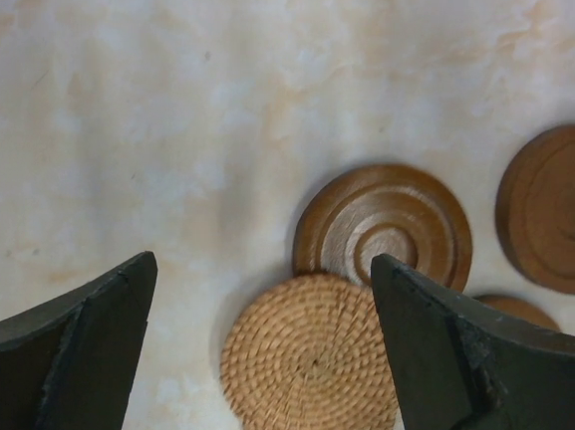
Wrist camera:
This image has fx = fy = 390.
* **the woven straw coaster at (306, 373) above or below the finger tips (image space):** below
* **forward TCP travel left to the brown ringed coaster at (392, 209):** 69 millimetres
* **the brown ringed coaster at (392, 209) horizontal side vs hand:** right
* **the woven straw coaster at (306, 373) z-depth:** 226 millimetres
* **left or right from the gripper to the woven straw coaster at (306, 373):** right
